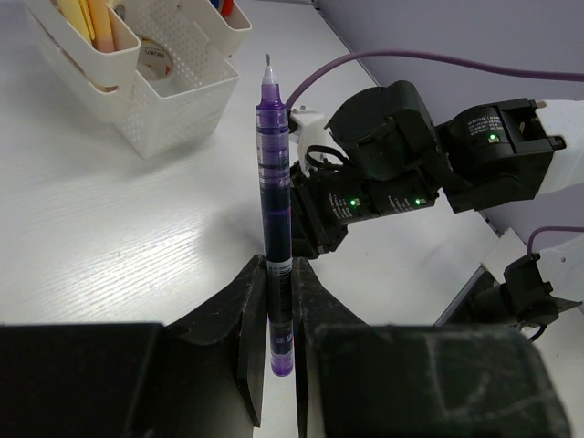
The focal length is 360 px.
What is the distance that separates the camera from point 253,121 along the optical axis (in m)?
0.550

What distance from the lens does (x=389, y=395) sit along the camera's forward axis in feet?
0.099

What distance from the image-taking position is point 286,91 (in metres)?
0.628

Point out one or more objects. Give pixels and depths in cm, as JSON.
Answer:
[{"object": "slim purple pen", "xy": [275, 173], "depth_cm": 10.8}]

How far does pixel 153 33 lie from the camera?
46.8 centimetres

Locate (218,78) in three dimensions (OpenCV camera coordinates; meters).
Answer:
(-0.095, -0.183, 0.444)

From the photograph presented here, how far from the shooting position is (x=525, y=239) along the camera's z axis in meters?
0.769

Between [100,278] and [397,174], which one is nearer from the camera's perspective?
[397,174]

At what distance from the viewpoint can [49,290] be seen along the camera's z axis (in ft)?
1.024

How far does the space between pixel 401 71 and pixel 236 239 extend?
63.0 cm

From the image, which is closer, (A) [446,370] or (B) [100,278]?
(A) [446,370]

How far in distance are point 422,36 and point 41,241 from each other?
802 millimetres

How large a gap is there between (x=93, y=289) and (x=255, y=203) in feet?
0.713

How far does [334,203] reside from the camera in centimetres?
34.8

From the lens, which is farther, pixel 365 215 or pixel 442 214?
pixel 442 214

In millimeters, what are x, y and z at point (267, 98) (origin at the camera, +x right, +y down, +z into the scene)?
(-7, -35, 99)

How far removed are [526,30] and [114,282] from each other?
2.590 feet

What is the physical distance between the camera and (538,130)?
0.269 m
